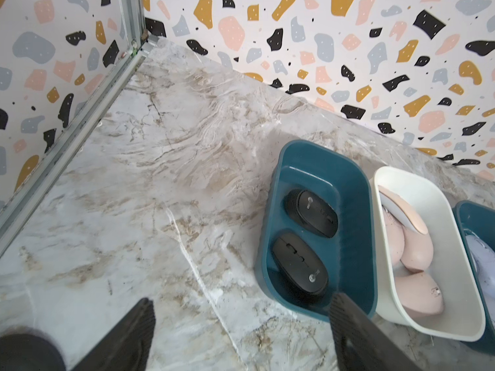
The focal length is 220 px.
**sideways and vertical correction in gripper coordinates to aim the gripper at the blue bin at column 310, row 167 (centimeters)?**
It's 13.4 centimeters to the right and 7.0 centimeters down in the gripper's frame.

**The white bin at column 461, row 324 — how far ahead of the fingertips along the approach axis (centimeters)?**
About 13.8 centimeters, forward only.

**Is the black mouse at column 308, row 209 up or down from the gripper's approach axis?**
Shift down.

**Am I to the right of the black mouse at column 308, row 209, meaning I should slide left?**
No.

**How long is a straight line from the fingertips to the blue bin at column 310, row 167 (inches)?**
Close to 13.5 inches.

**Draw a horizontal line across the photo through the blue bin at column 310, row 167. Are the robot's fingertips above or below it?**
In the photo, the robot's fingertips are below the blue bin at column 310, row 167.

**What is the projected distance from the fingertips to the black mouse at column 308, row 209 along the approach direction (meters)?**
Approximately 0.237 meters.

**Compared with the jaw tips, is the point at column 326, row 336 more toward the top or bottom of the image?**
The point at column 326, row 336 is closer to the bottom edge than the jaw tips.

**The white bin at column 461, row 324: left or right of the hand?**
Right, no doubt.

